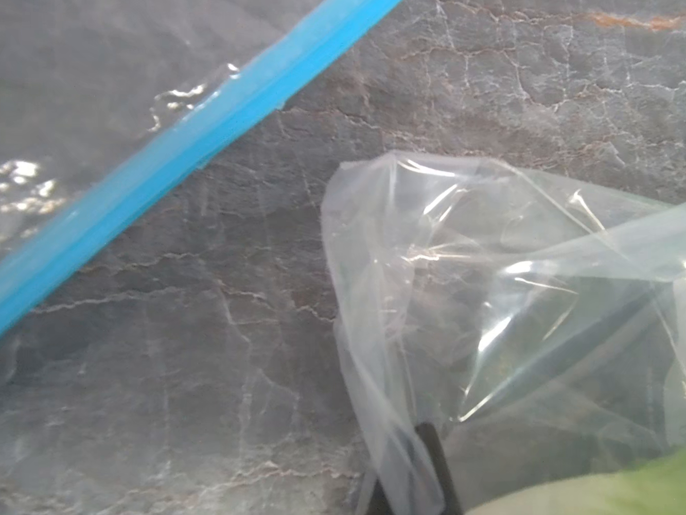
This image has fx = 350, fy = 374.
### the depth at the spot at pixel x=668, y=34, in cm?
14.4

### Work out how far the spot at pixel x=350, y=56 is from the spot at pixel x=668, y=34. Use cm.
16.0

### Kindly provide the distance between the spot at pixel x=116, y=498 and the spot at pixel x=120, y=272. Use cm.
6.6

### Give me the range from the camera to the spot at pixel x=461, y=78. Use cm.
13.7

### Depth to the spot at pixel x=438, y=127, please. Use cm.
13.5

